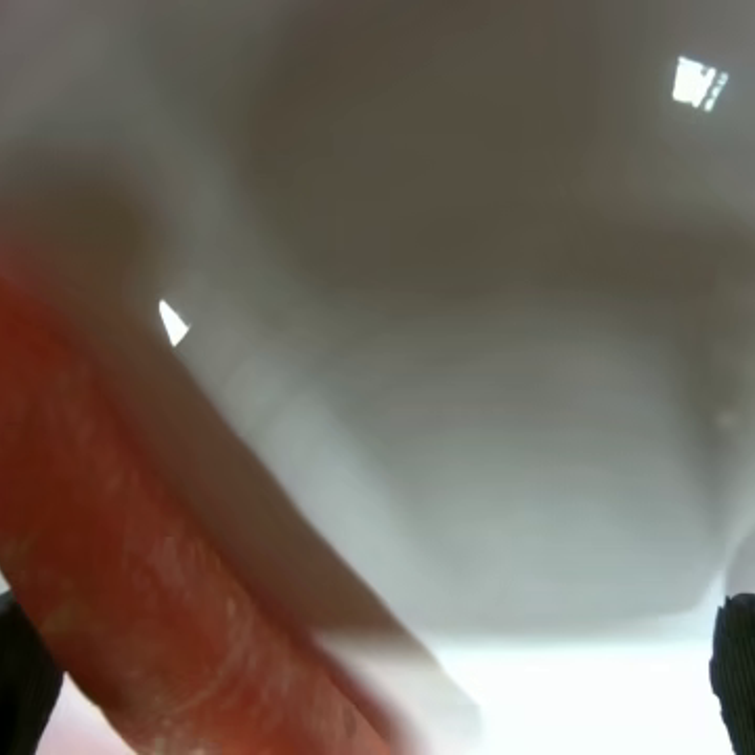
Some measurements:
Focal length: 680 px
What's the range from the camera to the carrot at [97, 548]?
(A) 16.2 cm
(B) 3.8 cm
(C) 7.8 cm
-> C
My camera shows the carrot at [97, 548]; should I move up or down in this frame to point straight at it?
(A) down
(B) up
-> B
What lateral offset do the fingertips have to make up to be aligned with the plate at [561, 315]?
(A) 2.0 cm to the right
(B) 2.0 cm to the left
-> A
